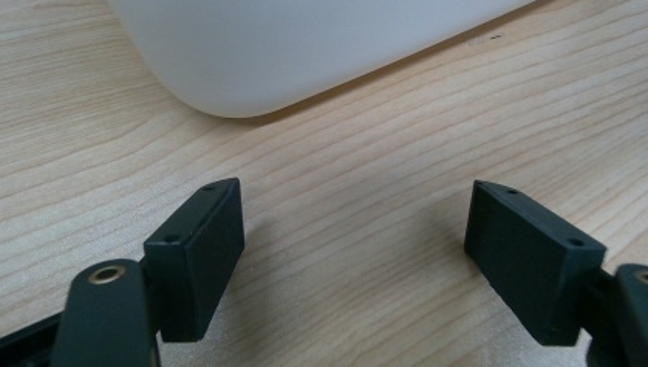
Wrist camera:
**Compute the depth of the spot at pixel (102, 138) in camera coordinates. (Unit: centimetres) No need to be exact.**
12 cm

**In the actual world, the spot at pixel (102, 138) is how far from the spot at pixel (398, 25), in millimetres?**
115 mm

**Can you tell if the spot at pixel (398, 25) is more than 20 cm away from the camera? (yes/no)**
No

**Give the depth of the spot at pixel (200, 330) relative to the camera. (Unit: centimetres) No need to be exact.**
7 cm

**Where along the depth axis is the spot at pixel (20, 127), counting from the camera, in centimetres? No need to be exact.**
13 cm

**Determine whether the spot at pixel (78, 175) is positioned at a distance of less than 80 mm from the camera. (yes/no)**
No

